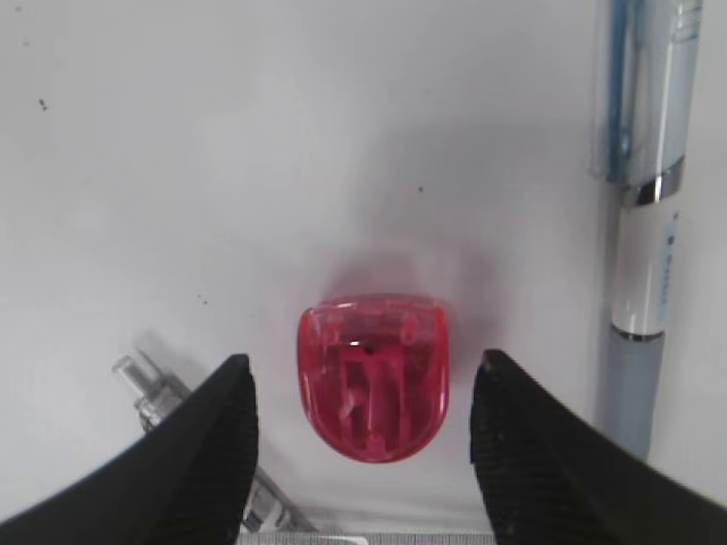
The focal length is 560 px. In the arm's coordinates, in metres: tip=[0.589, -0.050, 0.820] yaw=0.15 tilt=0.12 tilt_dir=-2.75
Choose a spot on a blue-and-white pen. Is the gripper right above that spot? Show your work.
Blue-and-white pen: at (665, 25)
Where the gripper would land: (365, 339)
Gap right in the picture ≈ 0.056 m
Gap up in the picture ≈ 0.068 m
Picture right, in the arm's axes = (cos(yaw), sin(yaw)) = (cos(0.15), sin(0.15)) = (0.989, 0.149)
Picture up, in the arm's axes = (-sin(yaw), cos(yaw)) = (-0.149, 0.989)
Move = gap right * picture right + gap up * picture up = 0.056 * (0.989, 0.149) + 0.068 * (-0.149, 0.989) = (0.045, 0.076) m
New position = tip + move = (0.589, -0.050) + (0.045, 0.076) = (0.634, 0.026) m
Length of the move = sqrt(0.045^2 + 0.076^2) = 0.088 m
Lined up (within 0.02 m)? 0.088 >= 0.02, so no
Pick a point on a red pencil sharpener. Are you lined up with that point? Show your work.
Red pencil sharpener: at (372, 351)
Where the gripper would land: (365, 339)
Gap right in the picture ≈ 0.002 m
Gap up in the picture ≈ -0.003 m
Picture right, in the arm's axes = (cos(yaw), sin(yaw)) = (cos(0.15), sin(0.15)) = (0.989, 0.149)
Picture up, in the arm's axes = (-sin(yaw), cos(yaw)) = (-0.149, 0.989)
Move = gap right * picture right + gap up * picture up = 0.002 * (0.989, 0.149) + (-0.003) * (-0.149, 0.989) = (0.002, -0.003) m
New position = tip + move = (0.589, -0.050) + (0.002, -0.003) = (0.591, -0.053) m
Length of the move = sqrt(0.002^2 + (-0.003)^2) = 0.004 m
Lined up (within 0.02 m)? 0.004 < 0.02, so yes
